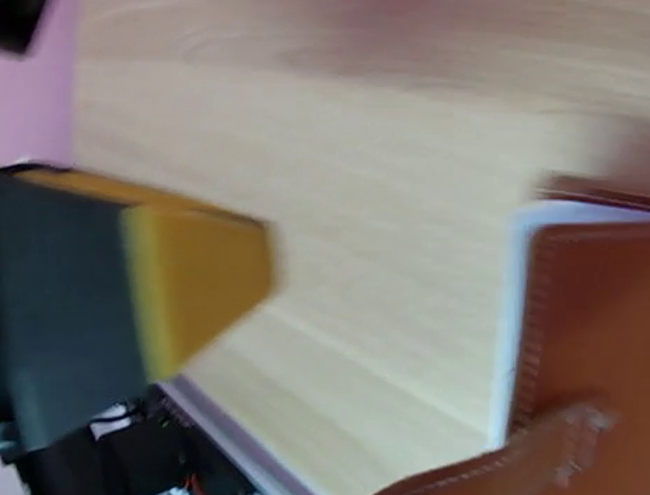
Camera-wise, the point at (x=87, y=101) or the point at (x=420, y=387), which is closer?
A: the point at (x=87, y=101)
B: the point at (x=420, y=387)
-> B
Please give distance of the point at (x=551, y=455) from the point at (x=279, y=149).
A: 22.4 cm
B: 11.5 cm
C: 43.6 cm
-> A
What's the range from the camera to the point at (x=551, y=455)?
A: 12.2 cm
B: 8.2 cm
-> A
How far away does the point at (x=434, y=488) sit from the point where this was shot?
A: 5.8 cm
B: 9.9 cm
C: 29.3 cm
D: 17.1 cm
-> B
Estimate how far from the lens the point at (x=279, y=149) is.
A: 15.6 cm
B: 7.8 cm
C: 30.9 cm
D: 61.2 cm
-> C
The point at (x=434, y=488) to the point at (x=114, y=63), how far?
A: 22.2 cm
B: 64.7 cm
C: 45.3 cm
D: 31.8 cm
-> C
What distance separates the point at (x=114, y=63) from the camera?
A: 100.0 cm
B: 45.6 cm
-> B
For this image, is the point at (x=195, y=344) less than 17 cm away from the camera?
A: No
B: Yes
-> B
